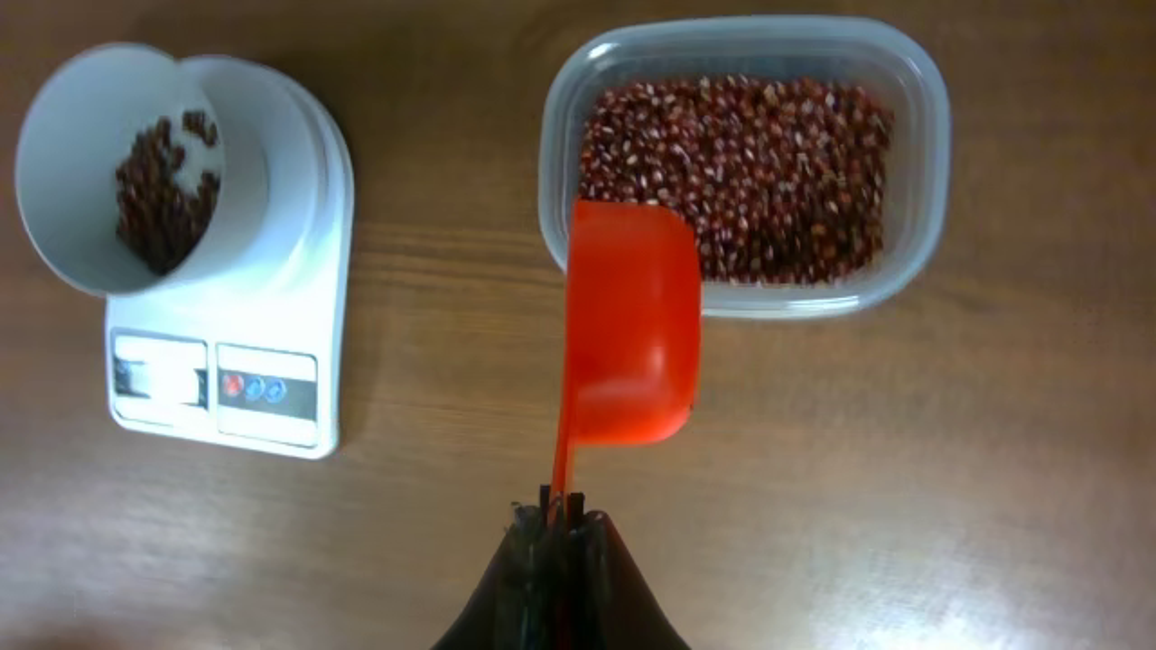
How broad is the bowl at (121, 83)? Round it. 12 centimetres
